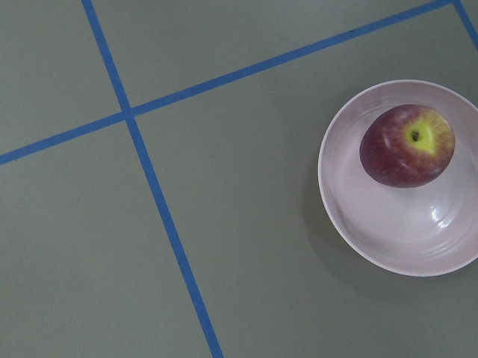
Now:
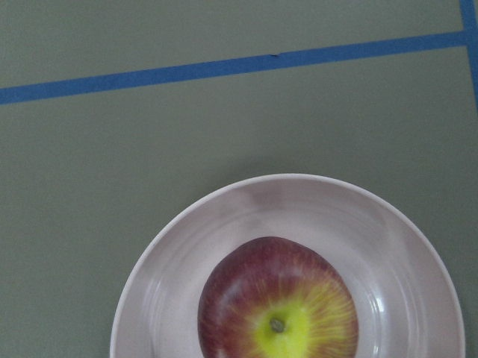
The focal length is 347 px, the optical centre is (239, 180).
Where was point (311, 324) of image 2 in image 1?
[431, 128]
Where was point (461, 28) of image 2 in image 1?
out of view
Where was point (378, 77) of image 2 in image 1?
[410, 29]
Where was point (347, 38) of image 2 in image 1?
[387, 13]
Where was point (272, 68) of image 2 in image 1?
[353, 37]
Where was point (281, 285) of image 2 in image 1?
[412, 115]
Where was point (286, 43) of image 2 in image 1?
[356, 23]
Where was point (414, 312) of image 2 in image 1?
[471, 145]
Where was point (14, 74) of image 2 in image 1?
[217, 70]
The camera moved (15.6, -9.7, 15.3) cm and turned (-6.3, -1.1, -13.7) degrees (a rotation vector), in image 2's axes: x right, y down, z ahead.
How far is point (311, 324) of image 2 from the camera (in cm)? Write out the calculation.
Match in image 1: (431, 128)
Lens distortion: small
Without the rotation = (431, 128) rotated by (6.3, 1.1, 13.7) degrees = (454, 137)
Disparity in y = 137 - 324 = -187 px
Pixels from centre = 137 - 180 = -43 px
Depth = (focal length * move down - pixels from centre * move ahead) / disparity = (347 * (-9.7) - (-43) * 15.3) / (-187) = (-3365.9 - (-657.9)) / (-187) = -2708 / (-187) = 14.5 cm
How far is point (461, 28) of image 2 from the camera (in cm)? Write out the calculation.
Match in image 1: out of view, so can't triangulate
Depth by eye: about 22.8 cm
